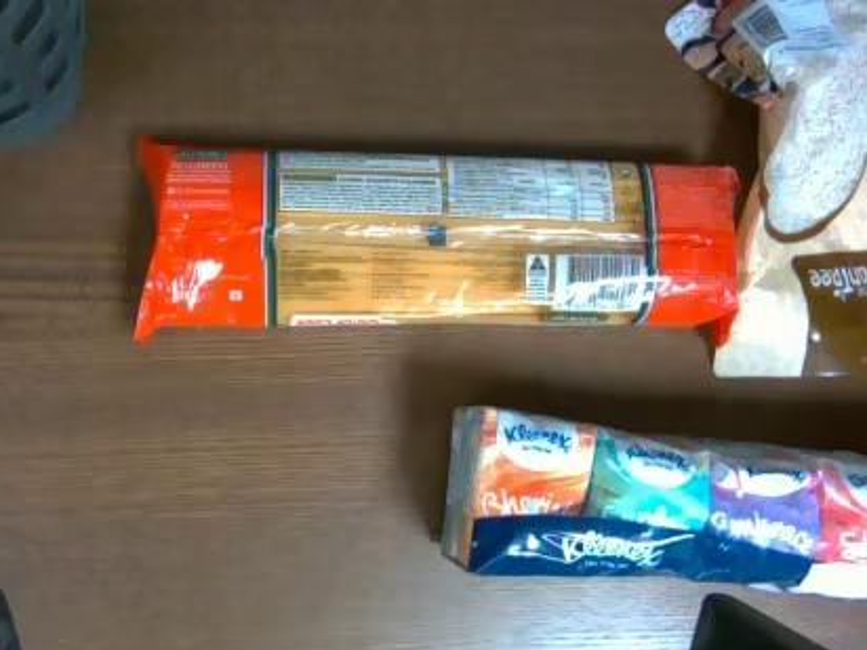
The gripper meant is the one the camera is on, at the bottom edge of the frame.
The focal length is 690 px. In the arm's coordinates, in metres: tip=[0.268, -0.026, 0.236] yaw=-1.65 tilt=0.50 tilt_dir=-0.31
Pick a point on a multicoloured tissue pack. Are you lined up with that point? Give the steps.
Multicoloured tissue pack: pixel (579, 497)
Going straight down, the gripper lands at: (295, 475)
Gap right in the picture ≈ 0.118 m
Gap up in the picture ≈ -0.004 m
Picture right, in the arm's axes = (cos(yaw), sin(yaw)) = (cos(-1.65), sin(-1.65)) = (-0.079, -0.997)
Picture up, in the arm's axes = (-sin(yaw), cos(yaw)) = (0.997, -0.079)
Move = gap right × picture right + gap up × picture up = 0.118 × (-0.079, -0.997) + (-0.004) × (0.997, -0.079) = (-0.013, -0.117) m
Target = tip + move = (0.268, -0.026) + (-0.013, -0.117) = (0.255, -0.143) m
Length of the move = √((-0.013)² + (-0.117)²) = 0.118 m
Lined up (within 0.02 m)? 0.118 ≥ 0.02, so no
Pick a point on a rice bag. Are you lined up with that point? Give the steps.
Rice bag: pixel (859, 306)
Going straight down, the gripper lands at: (295, 475)
Gap right in the picture ≈ 0.298 m
Gap up in the picture ≈ 0.091 m
Picture right, in the arm's axes = (cos(yaw), sin(yaw)) = (cos(-1.65), sin(-1.65)) = (-0.079, -0.997)
Picture up, in the arm's axes = (-sin(yaw), cos(yaw)) = (0.997, -0.079)
Move = gap right × picture right + gap up × picture up = 0.298 × (-0.079, -0.997) + 0.091 × (0.997, -0.079) = (0.067, -0.304) m
Target = tip + move = (0.268, -0.026) + (0.067, -0.304) = (0.335, -0.330) m
Length of the move = √(0.067² + (-0.304)²) = 0.311 m
Lined up (within 0.02 m)? 0.311 ≥ 0.02, so no
